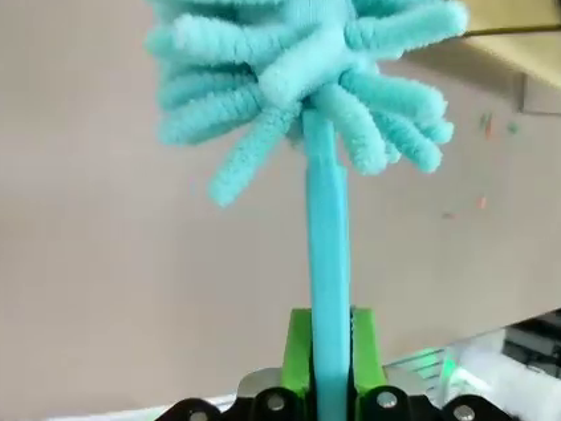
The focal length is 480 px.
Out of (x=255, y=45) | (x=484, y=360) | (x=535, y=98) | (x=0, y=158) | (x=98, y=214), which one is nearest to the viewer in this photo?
(x=255, y=45)

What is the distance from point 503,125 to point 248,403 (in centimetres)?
71.1

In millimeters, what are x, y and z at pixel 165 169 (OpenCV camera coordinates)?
(-104, -37, 422)

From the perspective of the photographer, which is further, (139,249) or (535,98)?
(535,98)

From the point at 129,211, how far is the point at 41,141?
0.325ft

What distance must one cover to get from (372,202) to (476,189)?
8.61 inches

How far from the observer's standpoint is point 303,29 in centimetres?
10.2

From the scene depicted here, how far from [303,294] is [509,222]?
0.429 m

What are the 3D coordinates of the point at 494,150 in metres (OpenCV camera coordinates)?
(0.329, -0.092, 0.690)

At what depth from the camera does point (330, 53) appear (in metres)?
0.102

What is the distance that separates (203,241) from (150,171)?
8.5 cm

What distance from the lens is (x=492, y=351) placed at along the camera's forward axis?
39.00 inches

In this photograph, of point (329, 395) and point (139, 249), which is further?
point (139, 249)

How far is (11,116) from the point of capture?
1.119 ft

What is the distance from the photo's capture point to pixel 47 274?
0.378m

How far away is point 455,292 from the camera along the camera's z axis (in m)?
0.692

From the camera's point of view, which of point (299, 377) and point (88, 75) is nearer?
point (299, 377)

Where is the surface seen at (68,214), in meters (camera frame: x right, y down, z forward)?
(-0.180, 0.004, 0.381)

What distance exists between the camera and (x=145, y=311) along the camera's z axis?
433mm

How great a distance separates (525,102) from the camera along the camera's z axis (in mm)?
725

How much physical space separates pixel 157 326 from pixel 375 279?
0.920 ft

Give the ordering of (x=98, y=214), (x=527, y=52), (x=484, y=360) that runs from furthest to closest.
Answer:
1. (x=484, y=360)
2. (x=527, y=52)
3. (x=98, y=214)

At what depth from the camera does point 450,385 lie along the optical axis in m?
0.973
